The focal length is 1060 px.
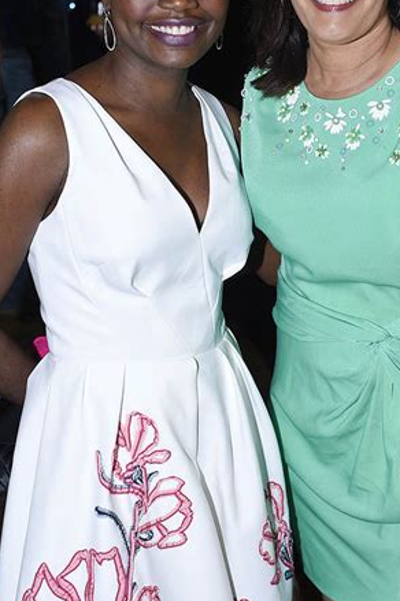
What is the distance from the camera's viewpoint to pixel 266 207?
5.55 ft

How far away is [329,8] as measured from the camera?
1.61 meters

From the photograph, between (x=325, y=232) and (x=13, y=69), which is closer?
(x=325, y=232)

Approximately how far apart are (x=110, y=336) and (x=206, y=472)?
261 millimetres

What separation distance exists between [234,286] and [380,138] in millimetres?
1455

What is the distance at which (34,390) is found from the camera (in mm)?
1658

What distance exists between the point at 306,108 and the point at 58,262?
469 mm

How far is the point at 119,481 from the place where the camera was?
158cm

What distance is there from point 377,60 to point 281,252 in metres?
0.35

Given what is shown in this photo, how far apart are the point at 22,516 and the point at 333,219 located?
0.65m

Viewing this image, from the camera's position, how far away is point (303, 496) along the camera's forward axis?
182 cm

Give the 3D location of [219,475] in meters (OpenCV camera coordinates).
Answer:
(0.03, 0.27, 1.66)

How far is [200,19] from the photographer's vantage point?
1.60 m

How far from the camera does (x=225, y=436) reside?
65.1 inches

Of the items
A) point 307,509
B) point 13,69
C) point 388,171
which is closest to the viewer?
point 388,171

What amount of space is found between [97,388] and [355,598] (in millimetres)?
587

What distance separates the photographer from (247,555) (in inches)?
66.2

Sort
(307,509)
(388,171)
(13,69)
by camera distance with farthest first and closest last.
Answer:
(13,69) → (307,509) → (388,171)

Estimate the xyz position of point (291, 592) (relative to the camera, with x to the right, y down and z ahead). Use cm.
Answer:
(15, 48, 178)

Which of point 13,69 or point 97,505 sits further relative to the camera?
point 13,69

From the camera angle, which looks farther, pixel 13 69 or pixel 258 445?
pixel 13 69

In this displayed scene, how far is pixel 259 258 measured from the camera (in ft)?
6.61

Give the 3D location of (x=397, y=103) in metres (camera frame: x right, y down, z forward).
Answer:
(0.30, -0.30, 1.57)
